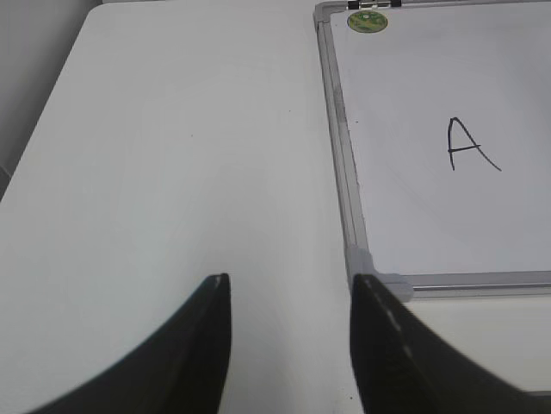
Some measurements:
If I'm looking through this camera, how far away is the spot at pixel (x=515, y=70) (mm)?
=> 521 mm
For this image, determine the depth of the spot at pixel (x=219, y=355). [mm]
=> 103 mm
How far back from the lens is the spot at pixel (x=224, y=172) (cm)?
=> 44.9 cm
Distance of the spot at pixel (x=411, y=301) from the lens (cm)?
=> 35.9 cm
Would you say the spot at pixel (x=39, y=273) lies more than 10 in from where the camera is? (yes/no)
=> yes
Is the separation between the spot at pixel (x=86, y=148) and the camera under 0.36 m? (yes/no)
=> no
